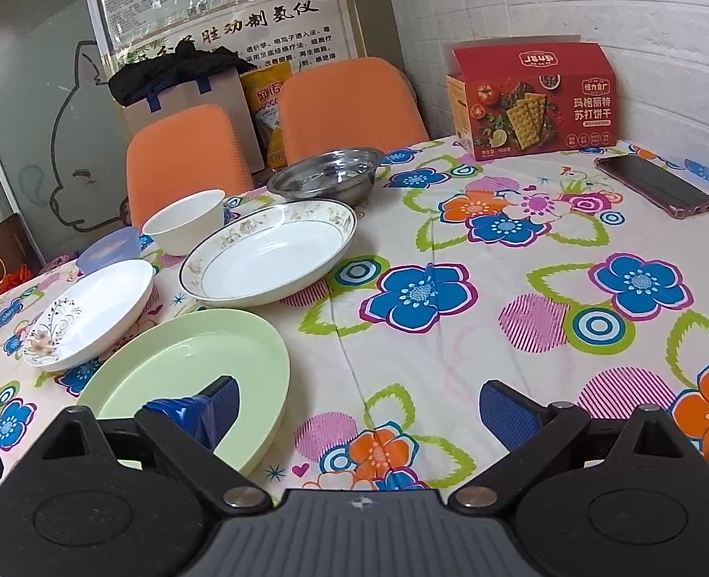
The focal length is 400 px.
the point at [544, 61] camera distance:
429 millimeters.
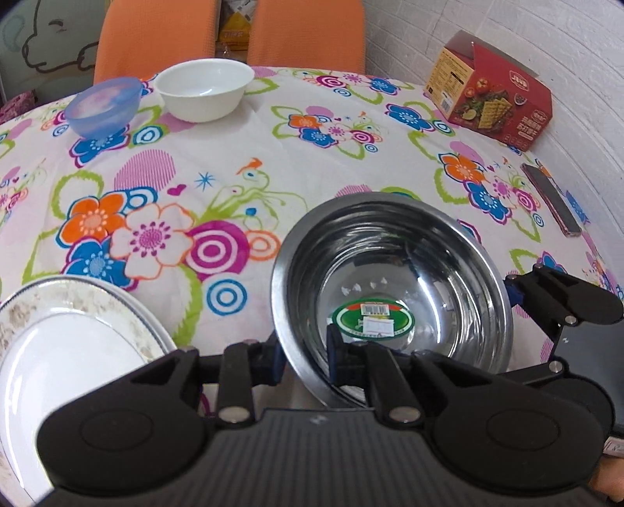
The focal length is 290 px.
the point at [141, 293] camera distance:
173 millimeters.
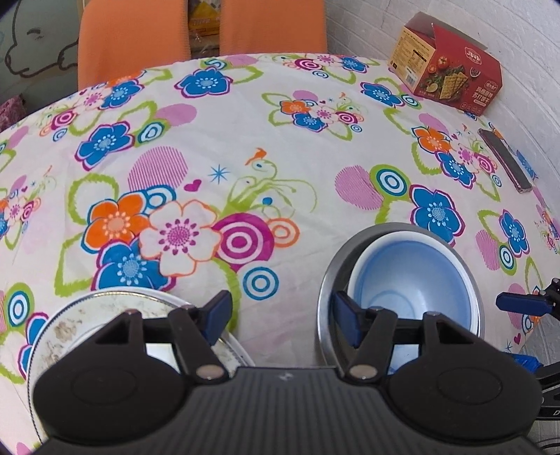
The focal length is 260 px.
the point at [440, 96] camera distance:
416 millimeters.
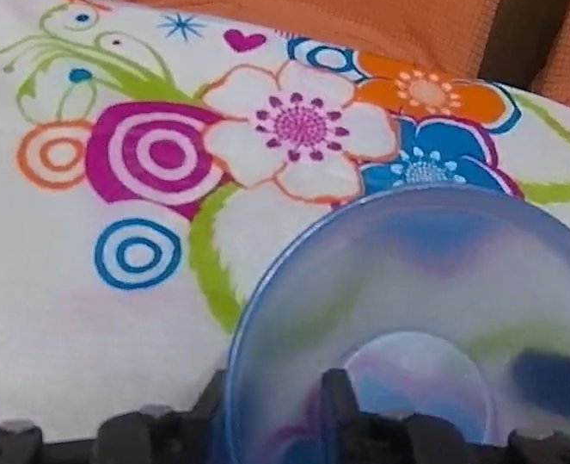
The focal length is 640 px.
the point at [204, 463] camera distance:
105 millimeters.
